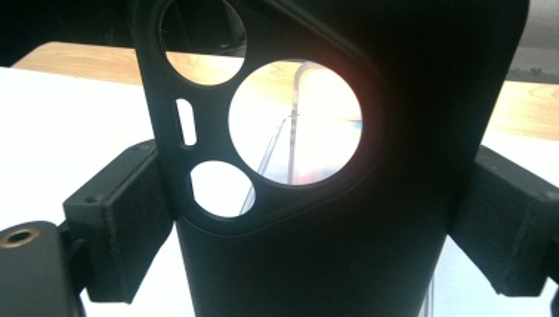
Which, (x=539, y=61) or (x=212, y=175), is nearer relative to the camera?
(x=212, y=175)

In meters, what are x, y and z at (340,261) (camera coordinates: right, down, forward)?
(0.017, 0.029, 0.090)

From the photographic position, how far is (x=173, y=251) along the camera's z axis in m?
0.251

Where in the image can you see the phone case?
(321,169)

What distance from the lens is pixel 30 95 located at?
43.9cm

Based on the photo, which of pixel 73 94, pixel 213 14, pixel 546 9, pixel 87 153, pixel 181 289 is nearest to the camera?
pixel 181 289

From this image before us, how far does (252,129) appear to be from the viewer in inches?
12.51

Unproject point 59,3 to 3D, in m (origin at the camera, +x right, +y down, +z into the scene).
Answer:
(-0.889, -0.626, 1.292)

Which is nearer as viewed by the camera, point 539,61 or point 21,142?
point 21,142

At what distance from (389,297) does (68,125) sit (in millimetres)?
411

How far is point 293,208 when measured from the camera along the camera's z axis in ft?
0.272

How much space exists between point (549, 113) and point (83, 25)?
65.03 inches

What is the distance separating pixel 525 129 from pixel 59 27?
1635 mm

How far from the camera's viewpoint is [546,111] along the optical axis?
30.7cm

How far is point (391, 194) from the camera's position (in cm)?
7.9

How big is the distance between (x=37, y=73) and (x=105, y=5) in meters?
1.145

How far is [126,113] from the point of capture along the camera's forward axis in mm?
376

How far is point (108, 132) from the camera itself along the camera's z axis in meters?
0.358
